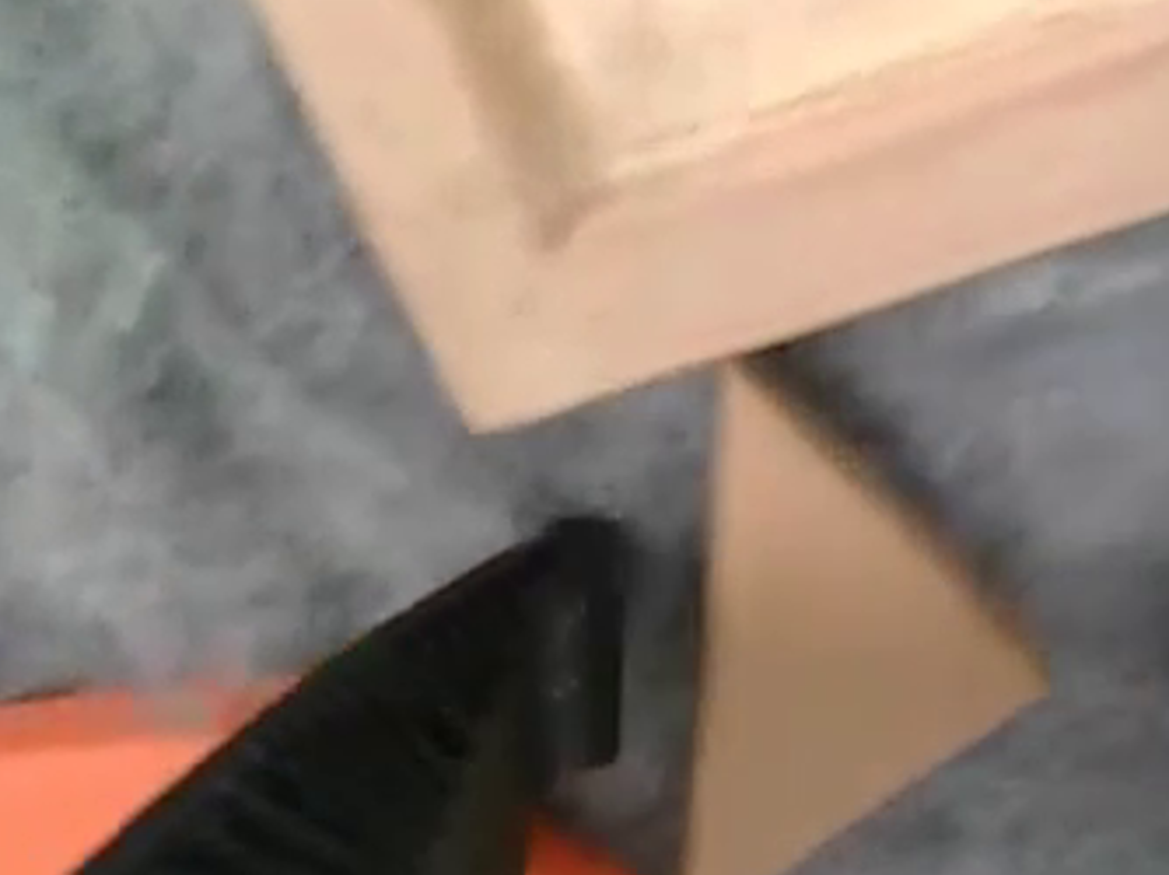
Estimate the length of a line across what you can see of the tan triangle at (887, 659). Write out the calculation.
Physical size ~ 2.4 cm
Endpoints: (703, 646), (1042, 670)
Size in the image = sqrt((1042 - 703)**2 + (670 - 646)**2) = 340 px
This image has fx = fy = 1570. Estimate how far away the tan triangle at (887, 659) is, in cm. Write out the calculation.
Depth = focal length * physical size / size in the image = 1570 * 2.4 / 340 = 11.1 cm
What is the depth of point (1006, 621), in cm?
11.6
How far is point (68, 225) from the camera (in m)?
0.10
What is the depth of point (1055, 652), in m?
0.12
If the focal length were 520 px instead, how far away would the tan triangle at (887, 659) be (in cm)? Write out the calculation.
Depth = focal length * physical size / size in the image = 520 * 2.4 / 340 = 3.7 cm
